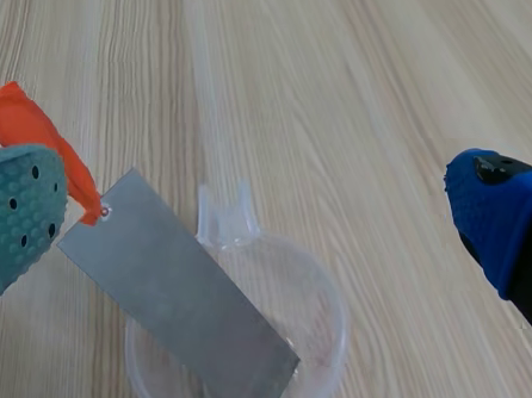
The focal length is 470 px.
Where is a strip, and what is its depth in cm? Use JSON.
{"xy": [180, 293], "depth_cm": 20.3}
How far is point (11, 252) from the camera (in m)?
0.095
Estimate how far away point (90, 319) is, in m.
0.279
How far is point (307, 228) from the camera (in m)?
0.327
